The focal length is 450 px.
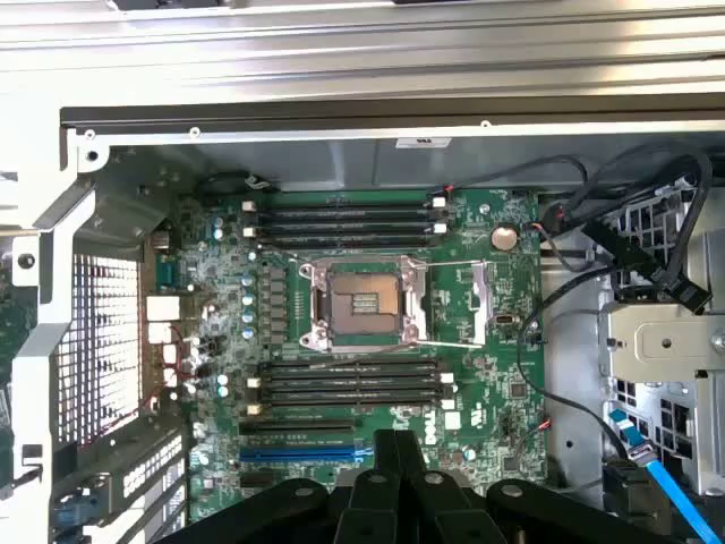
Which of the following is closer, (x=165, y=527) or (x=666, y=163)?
(x=666, y=163)

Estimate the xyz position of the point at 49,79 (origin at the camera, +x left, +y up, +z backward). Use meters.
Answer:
(0.273, 0.173, -0.386)

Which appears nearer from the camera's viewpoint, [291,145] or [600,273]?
[291,145]

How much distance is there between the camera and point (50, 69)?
1.266ft

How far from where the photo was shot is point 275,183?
345 mm

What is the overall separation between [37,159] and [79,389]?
0.407ft

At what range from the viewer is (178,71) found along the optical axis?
0.383m

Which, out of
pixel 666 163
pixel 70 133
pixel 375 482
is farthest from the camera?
pixel 666 163

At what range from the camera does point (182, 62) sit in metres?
0.383

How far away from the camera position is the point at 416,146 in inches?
10.23

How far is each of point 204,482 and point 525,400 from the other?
0.264 m

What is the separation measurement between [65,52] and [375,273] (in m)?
0.334

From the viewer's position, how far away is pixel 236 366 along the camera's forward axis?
0.357 metres

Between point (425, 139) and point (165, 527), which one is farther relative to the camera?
point (165, 527)

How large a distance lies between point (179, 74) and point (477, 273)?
0.304 metres

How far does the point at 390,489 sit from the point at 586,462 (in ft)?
1.101

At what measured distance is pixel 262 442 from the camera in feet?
1.164

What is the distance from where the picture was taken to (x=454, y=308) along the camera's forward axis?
0.359 m

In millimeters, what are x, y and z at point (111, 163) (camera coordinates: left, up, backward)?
(126, 57, -222)

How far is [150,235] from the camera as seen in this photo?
33.5 cm

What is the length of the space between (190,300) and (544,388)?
0.950ft

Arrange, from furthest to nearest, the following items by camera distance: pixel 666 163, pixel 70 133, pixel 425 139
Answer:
pixel 666 163
pixel 425 139
pixel 70 133

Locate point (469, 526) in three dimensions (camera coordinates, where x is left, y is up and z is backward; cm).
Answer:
(-2.0, -4.6, -8.2)
